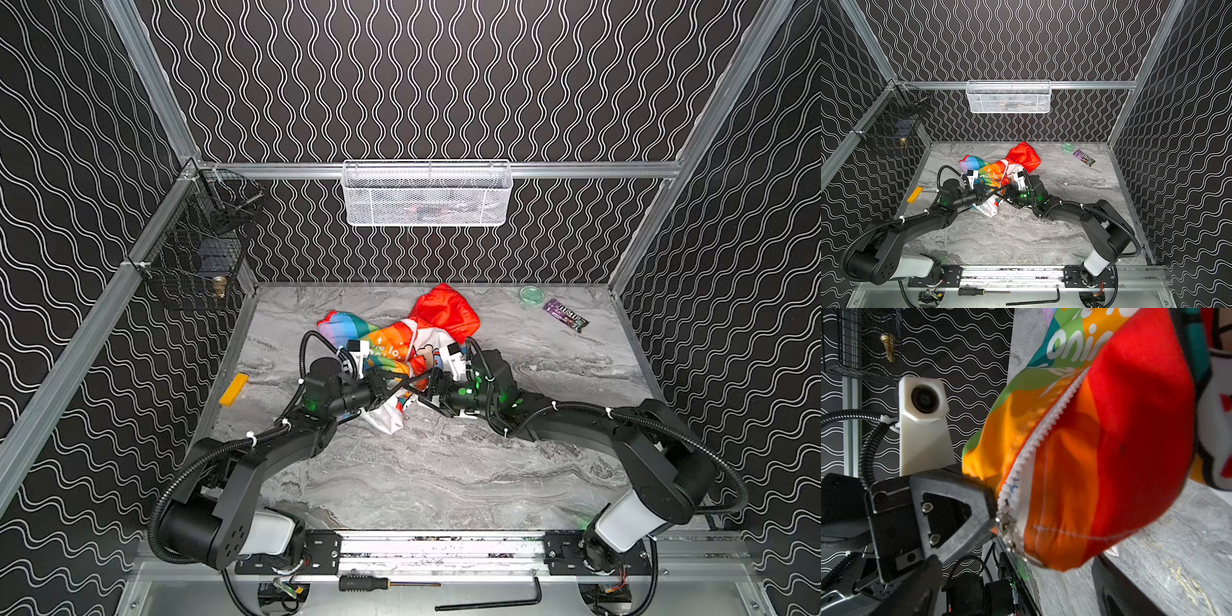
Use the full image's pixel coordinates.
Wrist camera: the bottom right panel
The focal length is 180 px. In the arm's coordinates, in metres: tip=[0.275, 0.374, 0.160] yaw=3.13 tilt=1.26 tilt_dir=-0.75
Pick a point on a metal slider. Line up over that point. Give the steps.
Metal slider: at (1004, 525)
Where the gripper would land: (1177, 541)
Gap right in the picture ~ 0.008 m (measured in the arm's xy plane; from this camera angle, the point appears left of the landing spot)
Gap up in the picture ~ 0.020 m
Picture right, in the arm's axes = (cos(yaw), sin(yaw)) = (cos(3.13), sin(3.13)) = (-1.000, 0.012)
Picture up, in the arm's axes = (-sin(yaw), cos(yaw)) = (-0.012, -1.000)
Move = gap right * picture right + gap up * picture up = 0.008 * (-1.000, 0.012) + 0.020 * (-0.012, -1.000) = (-0.008, -0.020) m
Goal = tip + move = (0.275, 0.374) + (-0.008, -0.020) = (0.267, 0.354) m
Distance to move = sqrt((-0.008)**2 + (-0.020)**2) = 0.022 m
Lined up to begin with (within 0.02 m)? 0.022 >= 0.02, so no
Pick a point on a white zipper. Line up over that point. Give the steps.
White zipper: at (1047, 423)
Where the gripper would land: (1177, 541)
Gap right in the picture ~ 0.030 m (measured in the arm's xy plane; from this camera angle, the point appears left of the landing spot)
Gap up in the picture ~ 0.062 m
Picture right, in the arm's axes = (cos(yaw), sin(yaw)) = (cos(3.13), sin(3.13)) = (-1.000, 0.012)
Picture up, in the arm's axes = (-sin(yaw), cos(yaw)) = (-0.012, -1.000)
Move = gap right * picture right + gap up * picture up = 0.030 * (-1.000, 0.012) + 0.062 * (-0.012, -1.000) = (-0.031, -0.062) m
Goal = tip + move = (0.275, 0.374) + (-0.031, -0.062) = (0.244, 0.312) m
Distance to move = sqrt((-0.031)**2 + (-0.062)**2) = 0.069 m
Lined up to begin with (within 0.02 m)? 0.069 >= 0.02, so no
